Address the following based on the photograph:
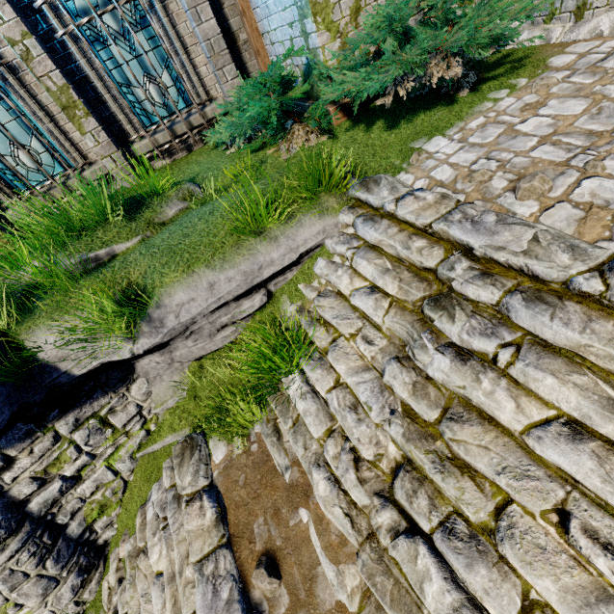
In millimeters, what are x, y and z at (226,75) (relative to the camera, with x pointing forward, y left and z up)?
(6508, 1682, 4871)

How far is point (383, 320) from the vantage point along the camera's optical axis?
3348 mm

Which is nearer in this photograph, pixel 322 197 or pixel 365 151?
pixel 322 197

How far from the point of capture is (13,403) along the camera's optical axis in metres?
3.76

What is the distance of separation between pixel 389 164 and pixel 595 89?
2.19 meters

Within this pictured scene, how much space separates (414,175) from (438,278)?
1.53 m

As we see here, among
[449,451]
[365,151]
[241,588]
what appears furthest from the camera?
[365,151]

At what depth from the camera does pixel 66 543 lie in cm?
498

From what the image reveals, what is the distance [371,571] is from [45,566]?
5.29m

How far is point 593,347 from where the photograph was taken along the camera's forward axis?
6.76 ft

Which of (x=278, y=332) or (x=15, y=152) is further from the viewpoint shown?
(x=15, y=152)

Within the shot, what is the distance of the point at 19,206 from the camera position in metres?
4.57

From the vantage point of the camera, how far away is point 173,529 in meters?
4.05

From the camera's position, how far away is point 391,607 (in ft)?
8.21

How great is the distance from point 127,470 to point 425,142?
275 inches

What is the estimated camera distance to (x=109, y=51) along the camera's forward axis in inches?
237

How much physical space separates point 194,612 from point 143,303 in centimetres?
359

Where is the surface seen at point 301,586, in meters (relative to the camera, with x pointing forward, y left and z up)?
(3.05, 0.06, -2.77)

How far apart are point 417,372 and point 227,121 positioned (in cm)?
558

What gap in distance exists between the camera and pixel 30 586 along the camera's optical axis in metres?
4.63

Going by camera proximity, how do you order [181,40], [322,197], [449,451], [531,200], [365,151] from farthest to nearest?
1. [181,40]
2. [365,151]
3. [322,197]
4. [531,200]
5. [449,451]

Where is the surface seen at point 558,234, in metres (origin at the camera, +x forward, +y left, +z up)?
(2.51, -2.05, 0.59)

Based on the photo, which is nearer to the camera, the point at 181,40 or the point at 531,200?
the point at 531,200
